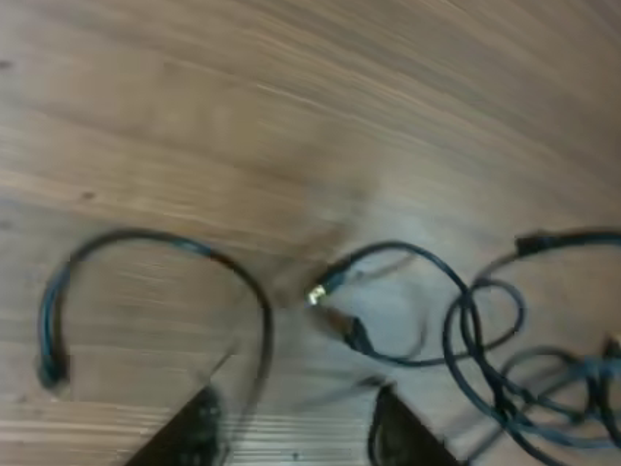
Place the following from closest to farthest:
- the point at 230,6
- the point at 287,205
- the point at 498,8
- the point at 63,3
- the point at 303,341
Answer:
the point at 63,3, the point at 230,6, the point at 287,205, the point at 303,341, the point at 498,8

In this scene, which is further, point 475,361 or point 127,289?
point 475,361

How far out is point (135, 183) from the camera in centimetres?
29.1

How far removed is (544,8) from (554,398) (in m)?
0.402

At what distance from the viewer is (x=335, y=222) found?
35.9cm

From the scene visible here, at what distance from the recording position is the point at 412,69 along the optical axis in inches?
14.39

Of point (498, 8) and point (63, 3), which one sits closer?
point (63, 3)

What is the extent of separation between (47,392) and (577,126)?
19.61 inches

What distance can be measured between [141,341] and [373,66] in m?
0.253

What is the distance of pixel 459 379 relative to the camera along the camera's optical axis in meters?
0.451

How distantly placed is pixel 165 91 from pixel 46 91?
0.066m

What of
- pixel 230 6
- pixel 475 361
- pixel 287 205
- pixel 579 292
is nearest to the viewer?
pixel 230 6

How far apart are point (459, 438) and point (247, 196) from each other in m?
0.331

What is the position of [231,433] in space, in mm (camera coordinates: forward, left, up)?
(352, 60, -151)

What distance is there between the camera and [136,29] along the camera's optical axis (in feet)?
0.909

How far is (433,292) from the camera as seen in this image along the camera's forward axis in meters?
0.416

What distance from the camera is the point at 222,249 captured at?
0.324 meters

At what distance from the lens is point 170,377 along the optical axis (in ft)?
1.060

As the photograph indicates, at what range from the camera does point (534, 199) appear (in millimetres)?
451

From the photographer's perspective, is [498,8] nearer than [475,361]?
Yes

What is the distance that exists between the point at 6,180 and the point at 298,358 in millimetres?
230

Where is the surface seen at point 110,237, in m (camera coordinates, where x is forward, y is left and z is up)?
(0.290, 0.123, -0.003)

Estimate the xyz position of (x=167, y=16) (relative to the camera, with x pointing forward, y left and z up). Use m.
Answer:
(0.283, 0.085, 0.129)
